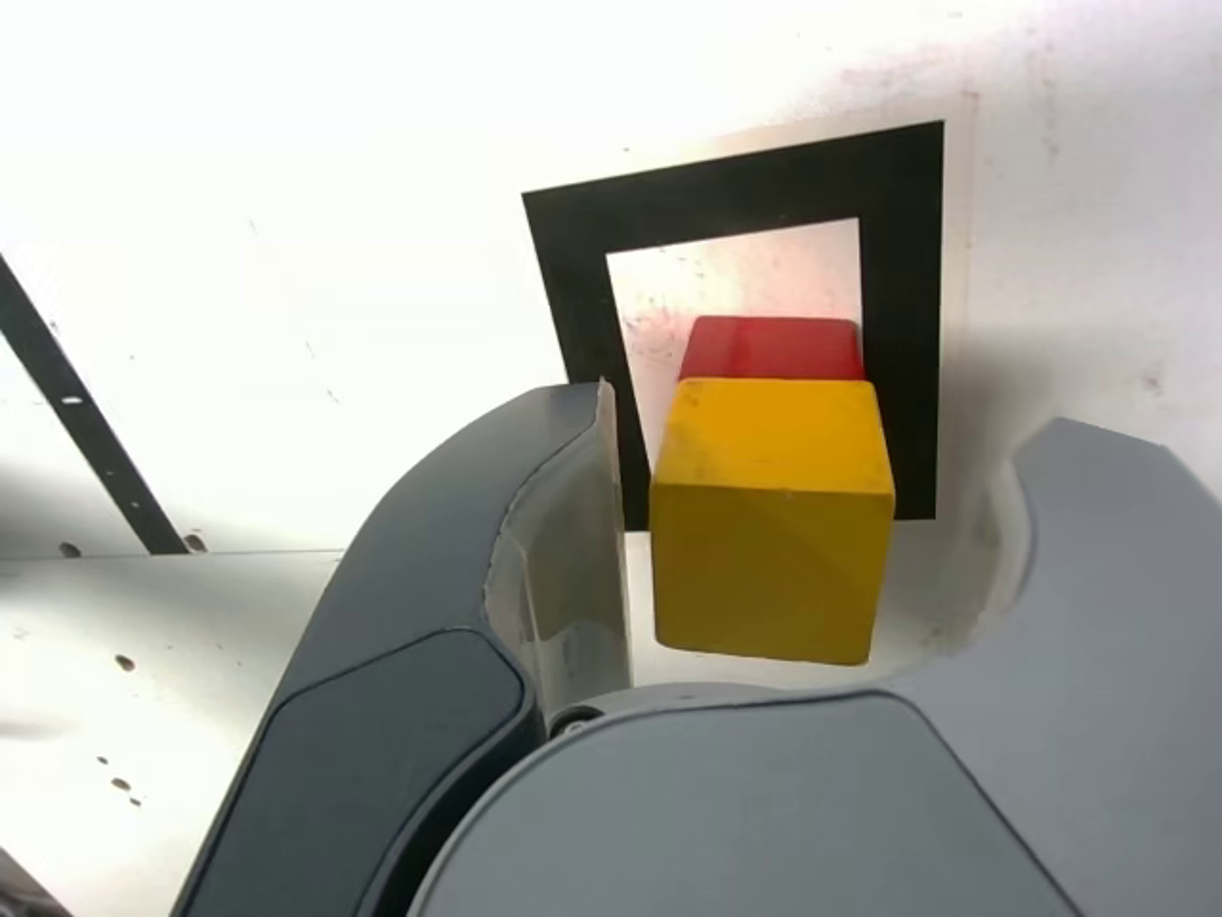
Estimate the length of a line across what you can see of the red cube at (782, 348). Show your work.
Physical size ≈ 3.9 cm
Edges: (688, 347), (858, 349)
Size in pixels = √((858 − 688)² + (349 − 347)²) = 170 px
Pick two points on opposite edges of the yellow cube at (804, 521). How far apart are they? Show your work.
Physical size ≈ 4.0 cm
Edges: (651, 518), (890, 523)
Size in pixels = √((890 − 651)² + (523 − 518)²) = 239 px
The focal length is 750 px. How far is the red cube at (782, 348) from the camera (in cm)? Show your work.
Distance = focal length × physical size / size in pixels = 750 × 3.9 / 170 = 17.2 cm
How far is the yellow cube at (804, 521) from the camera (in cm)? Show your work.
Distance = focal length × physical size / size in pixels = 750 × 4.0 / 239 = 12.6 cm
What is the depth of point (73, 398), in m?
0.254
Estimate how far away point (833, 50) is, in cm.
15.6
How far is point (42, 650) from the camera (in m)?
0.346
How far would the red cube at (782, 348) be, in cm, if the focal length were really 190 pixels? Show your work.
Distance = focal length × physical size / size in pixels = 190 × 3.9 / 170 = 4.4 cm
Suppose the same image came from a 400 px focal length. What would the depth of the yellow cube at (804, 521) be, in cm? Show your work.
Distance = focal length × physical size / size in pixels = 400 × 4.0 / 239 = 6.7 cm
